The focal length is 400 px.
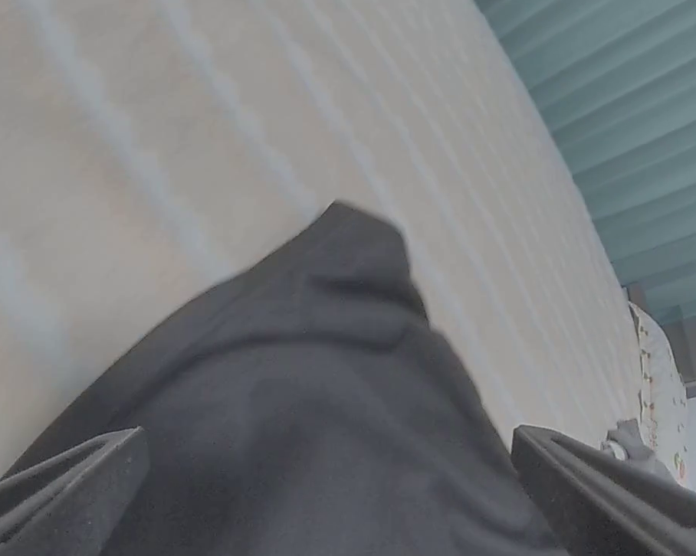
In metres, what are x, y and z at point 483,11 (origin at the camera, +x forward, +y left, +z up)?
(1.203, -0.497, 0.939)

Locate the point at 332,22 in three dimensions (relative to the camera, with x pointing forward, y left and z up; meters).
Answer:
(0.314, 0.012, 0.229)

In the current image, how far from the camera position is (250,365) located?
17.2 centimetres

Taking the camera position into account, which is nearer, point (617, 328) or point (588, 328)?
point (588, 328)

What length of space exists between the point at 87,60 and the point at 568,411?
59.7 centimetres

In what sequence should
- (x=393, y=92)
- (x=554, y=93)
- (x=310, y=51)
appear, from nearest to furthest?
(x=310, y=51) < (x=393, y=92) < (x=554, y=93)

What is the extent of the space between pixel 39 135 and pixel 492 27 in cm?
152.2

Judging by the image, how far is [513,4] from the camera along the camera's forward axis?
114.0 cm

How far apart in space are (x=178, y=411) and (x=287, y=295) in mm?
72

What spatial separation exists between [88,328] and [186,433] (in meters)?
0.055

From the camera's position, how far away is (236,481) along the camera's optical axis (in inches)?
5.97

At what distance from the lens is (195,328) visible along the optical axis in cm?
15.2

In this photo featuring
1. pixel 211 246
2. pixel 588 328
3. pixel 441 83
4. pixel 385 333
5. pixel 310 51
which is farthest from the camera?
pixel 588 328

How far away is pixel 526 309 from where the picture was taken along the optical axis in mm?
444

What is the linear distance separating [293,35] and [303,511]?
308 mm

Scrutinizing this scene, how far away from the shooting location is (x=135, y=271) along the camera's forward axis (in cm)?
14.9

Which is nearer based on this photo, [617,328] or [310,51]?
[310,51]

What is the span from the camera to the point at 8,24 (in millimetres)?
120

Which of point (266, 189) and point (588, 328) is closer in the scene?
point (266, 189)

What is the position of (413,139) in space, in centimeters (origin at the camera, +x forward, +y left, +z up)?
(35.5, -6.2, 12.9)

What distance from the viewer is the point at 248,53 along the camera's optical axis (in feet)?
0.745

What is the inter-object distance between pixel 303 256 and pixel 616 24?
1478mm

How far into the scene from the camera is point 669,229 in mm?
1293
